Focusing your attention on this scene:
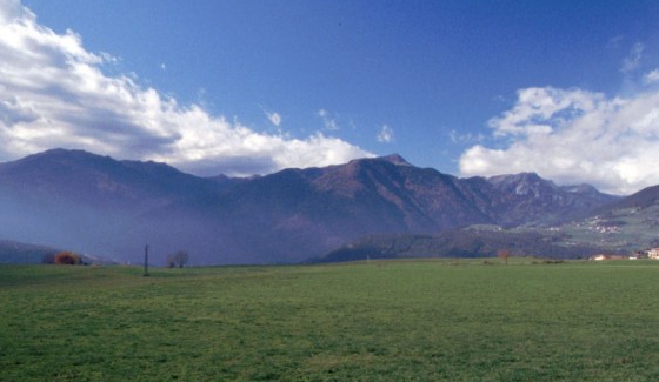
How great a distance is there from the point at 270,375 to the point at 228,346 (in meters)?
7.61

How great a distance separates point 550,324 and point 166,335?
25727mm

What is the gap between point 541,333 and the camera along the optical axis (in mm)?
28435

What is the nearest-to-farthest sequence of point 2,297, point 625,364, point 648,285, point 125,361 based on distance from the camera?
point 625,364 → point 125,361 → point 2,297 → point 648,285

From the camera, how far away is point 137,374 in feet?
66.0

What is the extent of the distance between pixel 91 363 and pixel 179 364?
4130mm

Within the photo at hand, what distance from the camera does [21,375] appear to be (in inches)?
791

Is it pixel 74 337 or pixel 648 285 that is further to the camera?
pixel 648 285

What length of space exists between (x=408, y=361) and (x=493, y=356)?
13.6 ft

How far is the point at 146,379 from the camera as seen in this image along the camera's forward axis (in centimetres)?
1927

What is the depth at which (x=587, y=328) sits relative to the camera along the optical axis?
29567 mm

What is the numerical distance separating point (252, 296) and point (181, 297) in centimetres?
827

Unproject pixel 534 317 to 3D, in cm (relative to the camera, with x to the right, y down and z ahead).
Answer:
(1613, 1005, 3560)

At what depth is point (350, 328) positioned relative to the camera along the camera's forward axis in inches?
1278

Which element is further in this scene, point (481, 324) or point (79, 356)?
point (481, 324)

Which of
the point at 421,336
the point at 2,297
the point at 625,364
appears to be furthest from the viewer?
the point at 2,297

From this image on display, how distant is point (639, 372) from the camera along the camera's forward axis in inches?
686

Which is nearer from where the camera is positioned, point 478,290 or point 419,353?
point 419,353

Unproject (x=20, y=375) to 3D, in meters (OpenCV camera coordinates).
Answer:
(-12.53, 7.66, 20.10)

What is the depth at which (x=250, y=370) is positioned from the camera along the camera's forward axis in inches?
809

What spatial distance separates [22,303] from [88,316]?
46.1 ft

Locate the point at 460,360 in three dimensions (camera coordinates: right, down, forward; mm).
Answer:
(6250, 8061, 21657)

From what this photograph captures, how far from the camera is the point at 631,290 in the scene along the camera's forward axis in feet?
185
